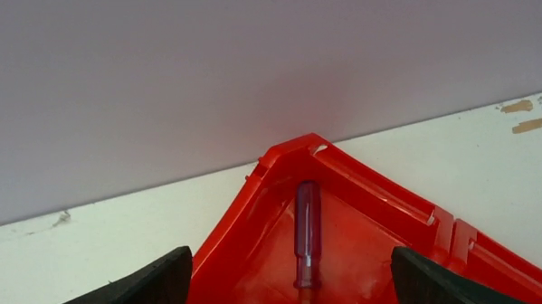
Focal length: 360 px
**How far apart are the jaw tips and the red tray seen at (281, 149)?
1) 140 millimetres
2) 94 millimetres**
2

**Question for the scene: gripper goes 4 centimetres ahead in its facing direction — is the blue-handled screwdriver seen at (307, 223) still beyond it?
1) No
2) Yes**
2

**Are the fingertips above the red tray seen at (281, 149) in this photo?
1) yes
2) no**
2

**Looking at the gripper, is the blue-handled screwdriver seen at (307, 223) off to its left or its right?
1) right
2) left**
1

